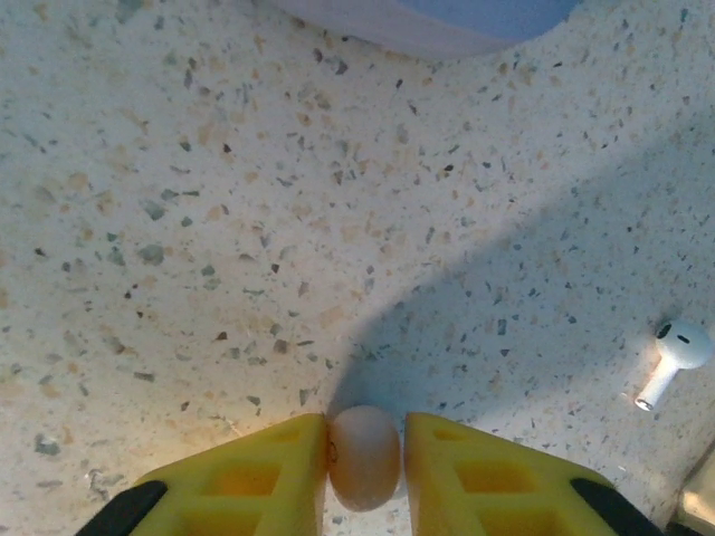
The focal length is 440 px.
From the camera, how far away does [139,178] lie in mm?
67

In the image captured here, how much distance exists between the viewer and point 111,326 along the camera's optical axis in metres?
0.070

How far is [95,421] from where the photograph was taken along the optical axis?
7.2 cm

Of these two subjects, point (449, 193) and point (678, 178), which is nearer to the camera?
point (449, 193)

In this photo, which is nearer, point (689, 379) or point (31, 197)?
point (31, 197)

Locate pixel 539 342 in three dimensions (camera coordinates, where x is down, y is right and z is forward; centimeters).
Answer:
(1.9, 5.0, 12.2)

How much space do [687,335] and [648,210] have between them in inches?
1.89

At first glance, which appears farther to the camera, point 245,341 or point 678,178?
point 678,178

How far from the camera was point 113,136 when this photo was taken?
6.4cm

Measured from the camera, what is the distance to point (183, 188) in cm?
7.0

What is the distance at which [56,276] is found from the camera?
2.55 inches

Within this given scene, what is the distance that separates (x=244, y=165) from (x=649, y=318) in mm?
142

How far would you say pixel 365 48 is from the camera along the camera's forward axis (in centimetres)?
7.8

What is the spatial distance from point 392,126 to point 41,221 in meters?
0.060

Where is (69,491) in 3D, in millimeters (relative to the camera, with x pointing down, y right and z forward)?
(37, -49, 73)

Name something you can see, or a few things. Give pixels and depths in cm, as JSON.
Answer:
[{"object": "white bud", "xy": [673, 355], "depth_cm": 14.5}, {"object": "pink bud", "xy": [362, 463], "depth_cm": 8.4}]

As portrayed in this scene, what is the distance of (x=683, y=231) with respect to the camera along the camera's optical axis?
14.3cm

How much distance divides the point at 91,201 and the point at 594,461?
170 mm
